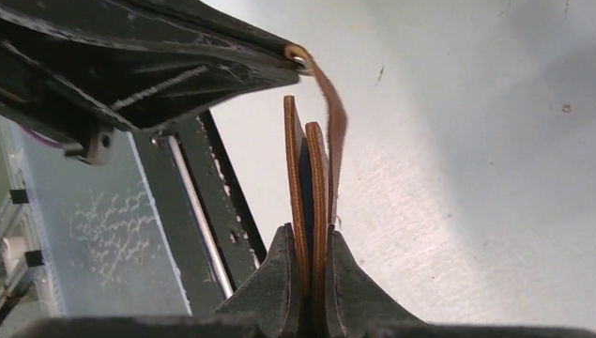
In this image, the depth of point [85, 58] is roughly 16.0 cm.
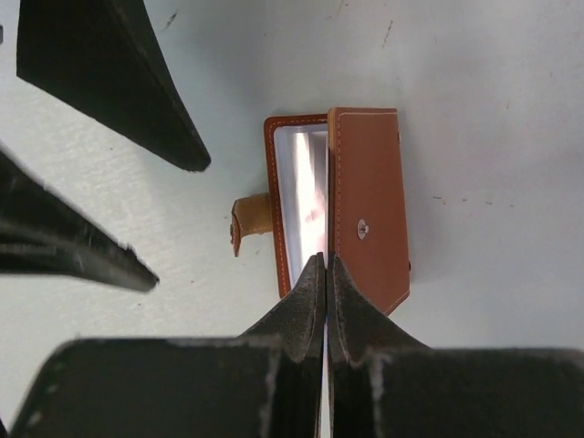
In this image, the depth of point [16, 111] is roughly 21.8 cm.
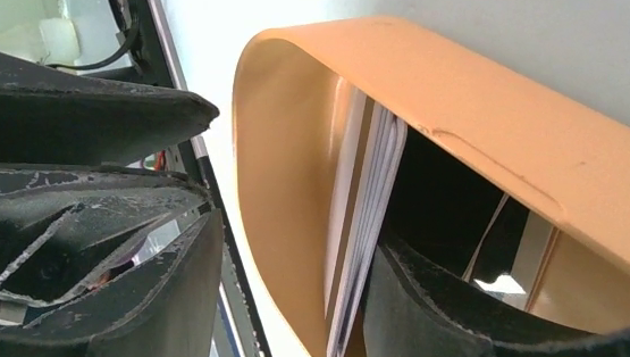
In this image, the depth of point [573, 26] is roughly 10.2 cm.
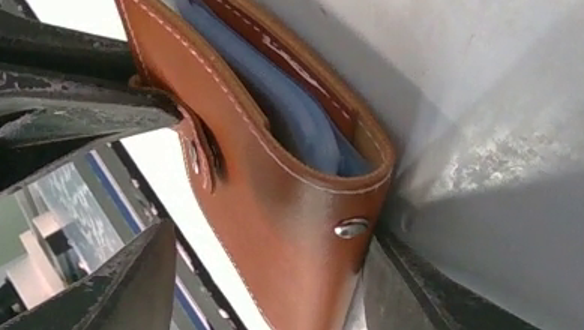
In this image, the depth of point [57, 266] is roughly 85.6 cm.
